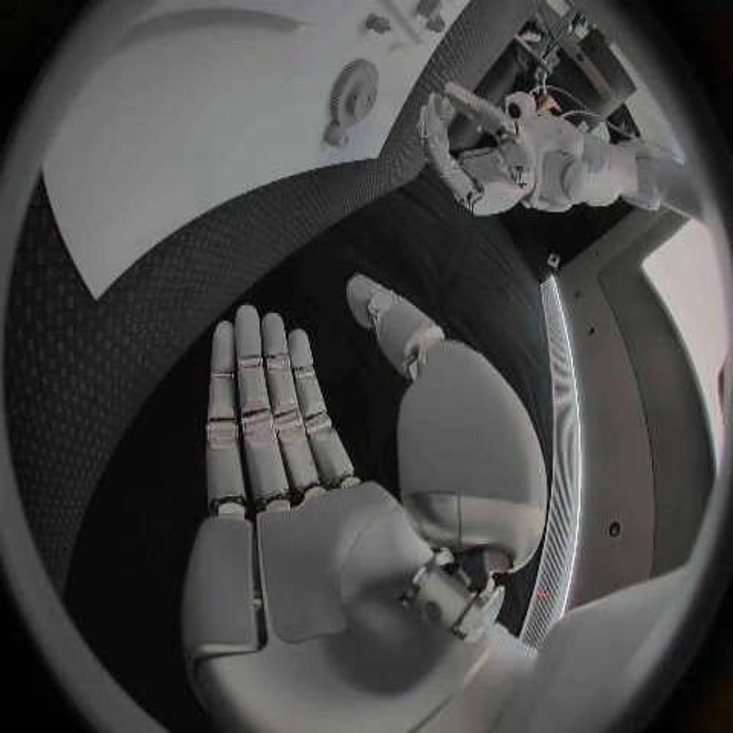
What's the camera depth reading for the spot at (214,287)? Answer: 18.0 centimetres
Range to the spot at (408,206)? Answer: 124.0 centimetres
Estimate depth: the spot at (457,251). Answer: 127.2 centimetres
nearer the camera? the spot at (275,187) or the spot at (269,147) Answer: the spot at (269,147)
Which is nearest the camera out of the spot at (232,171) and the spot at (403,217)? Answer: the spot at (232,171)
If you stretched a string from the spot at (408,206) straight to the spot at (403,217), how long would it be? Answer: 13.8 centimetres
